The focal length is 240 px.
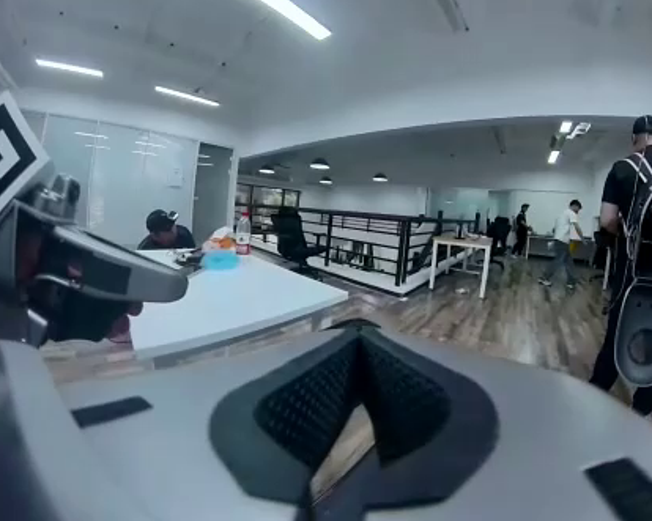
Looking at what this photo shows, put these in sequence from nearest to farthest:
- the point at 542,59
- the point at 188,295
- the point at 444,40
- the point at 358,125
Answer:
the point at 188,295, the point at 542,59, the point at 444,40, the point at 358,125

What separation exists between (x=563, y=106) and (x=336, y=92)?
335.2 cm

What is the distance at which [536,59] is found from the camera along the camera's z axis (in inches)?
55.07

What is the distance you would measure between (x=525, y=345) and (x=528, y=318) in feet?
2.435

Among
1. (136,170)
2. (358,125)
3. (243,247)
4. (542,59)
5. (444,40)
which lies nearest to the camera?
(243,247)

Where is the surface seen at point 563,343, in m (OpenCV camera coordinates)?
(2.115, 0.894, 1.583)

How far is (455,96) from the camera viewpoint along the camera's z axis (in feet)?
7.117

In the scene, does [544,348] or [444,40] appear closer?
[544,348]

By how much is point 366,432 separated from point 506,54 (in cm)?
371.7

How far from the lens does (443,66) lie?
7.103 ft

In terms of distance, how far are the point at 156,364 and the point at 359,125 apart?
12.074 ft

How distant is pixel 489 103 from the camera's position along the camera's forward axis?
1925mm

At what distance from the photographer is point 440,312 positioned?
254.3 cm

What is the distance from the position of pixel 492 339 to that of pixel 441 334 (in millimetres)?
476

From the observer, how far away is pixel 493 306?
2645mm

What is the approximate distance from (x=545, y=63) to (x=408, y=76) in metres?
1.771

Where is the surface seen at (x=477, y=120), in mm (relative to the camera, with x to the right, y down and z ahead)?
(1731, -1560, 2078)

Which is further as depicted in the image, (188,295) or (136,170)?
(136,170)

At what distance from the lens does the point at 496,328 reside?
208.6 cm

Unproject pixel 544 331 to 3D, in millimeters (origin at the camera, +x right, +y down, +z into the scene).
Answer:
(2168, 839, 1872)

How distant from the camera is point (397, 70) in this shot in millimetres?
2591

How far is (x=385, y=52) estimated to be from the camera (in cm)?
261.8

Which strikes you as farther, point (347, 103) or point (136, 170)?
point (136, 170)
